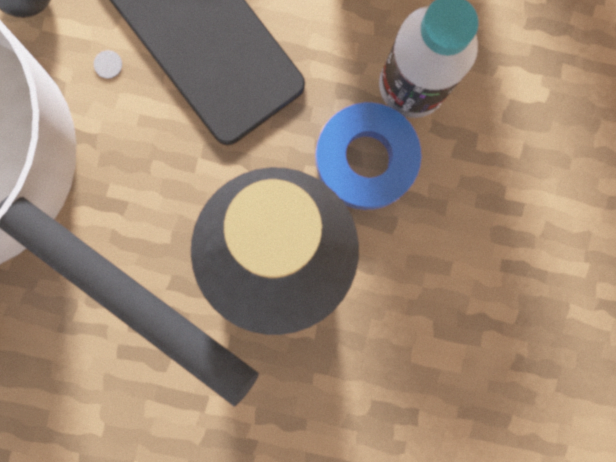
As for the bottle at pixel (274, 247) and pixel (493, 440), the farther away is pixel (493, 440).
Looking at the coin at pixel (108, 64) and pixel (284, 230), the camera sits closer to pixel (284, 230).
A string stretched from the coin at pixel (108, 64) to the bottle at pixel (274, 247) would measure 352 millimeters.
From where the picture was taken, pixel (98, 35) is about 560 millimeters away.
